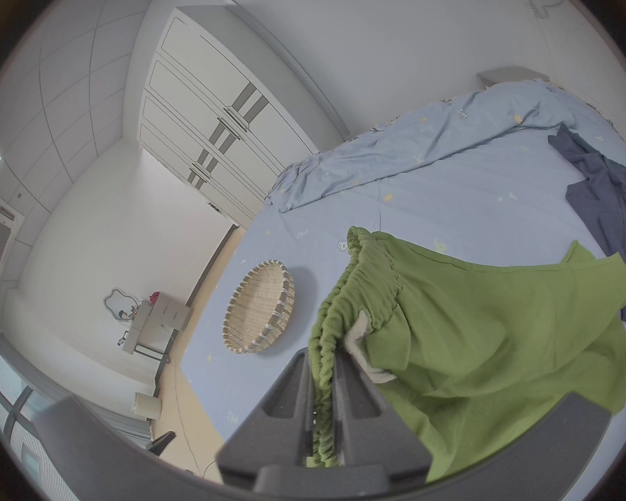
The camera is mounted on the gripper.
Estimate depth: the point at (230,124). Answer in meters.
1.122
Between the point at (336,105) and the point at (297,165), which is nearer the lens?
point at (297,165)
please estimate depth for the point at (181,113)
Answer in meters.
1.081
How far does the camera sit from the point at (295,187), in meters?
0.918
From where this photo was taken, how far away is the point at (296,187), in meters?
0.916
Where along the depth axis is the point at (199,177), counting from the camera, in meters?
1.719
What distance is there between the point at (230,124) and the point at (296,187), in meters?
0.844
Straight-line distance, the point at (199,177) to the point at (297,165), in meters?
1.365
